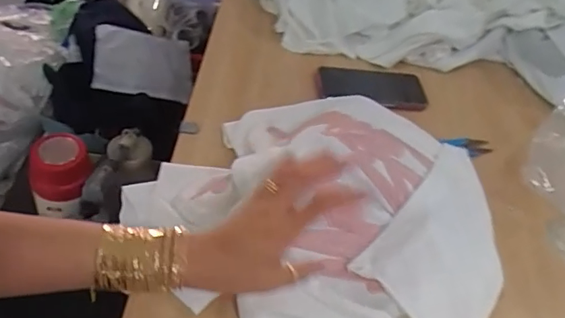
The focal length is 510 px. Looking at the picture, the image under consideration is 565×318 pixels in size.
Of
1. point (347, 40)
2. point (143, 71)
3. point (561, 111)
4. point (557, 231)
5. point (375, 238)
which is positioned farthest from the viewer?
point (143, 71)

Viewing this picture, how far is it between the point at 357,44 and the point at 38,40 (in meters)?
1.06

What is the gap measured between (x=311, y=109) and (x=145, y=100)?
0.42 meters

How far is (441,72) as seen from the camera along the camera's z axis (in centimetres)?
81.1

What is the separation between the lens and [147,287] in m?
0.41

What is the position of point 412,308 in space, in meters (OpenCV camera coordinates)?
(0.127, 0.146, 0.491)

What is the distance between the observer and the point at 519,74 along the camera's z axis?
2.765 ft

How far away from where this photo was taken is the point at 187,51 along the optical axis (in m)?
1.11

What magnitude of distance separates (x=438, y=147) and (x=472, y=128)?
185mm

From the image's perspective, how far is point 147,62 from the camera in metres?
1.03

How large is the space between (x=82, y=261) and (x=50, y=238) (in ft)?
0.10

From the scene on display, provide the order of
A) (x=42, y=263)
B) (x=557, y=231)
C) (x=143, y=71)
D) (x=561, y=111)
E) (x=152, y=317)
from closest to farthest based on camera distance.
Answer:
(x=42, y=263) < (x=152, y=317) < (x=557, y=231) < (x=561, y=111) < (x=143, y=71)

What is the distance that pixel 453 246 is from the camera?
1.648 ft

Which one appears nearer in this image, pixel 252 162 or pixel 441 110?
pixel 252 162

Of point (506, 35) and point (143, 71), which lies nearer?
point (506, 35)

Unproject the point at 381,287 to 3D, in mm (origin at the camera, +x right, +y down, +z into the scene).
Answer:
(99, 127, 500)

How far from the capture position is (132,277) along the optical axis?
0.40 meters

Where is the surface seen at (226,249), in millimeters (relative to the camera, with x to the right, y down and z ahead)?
(-44, 72, 402)

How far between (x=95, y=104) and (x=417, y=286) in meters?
0.69

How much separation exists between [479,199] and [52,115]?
77.8cm

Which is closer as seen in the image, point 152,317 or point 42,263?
point 42,263

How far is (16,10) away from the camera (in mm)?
1655

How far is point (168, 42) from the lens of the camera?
1099 mm
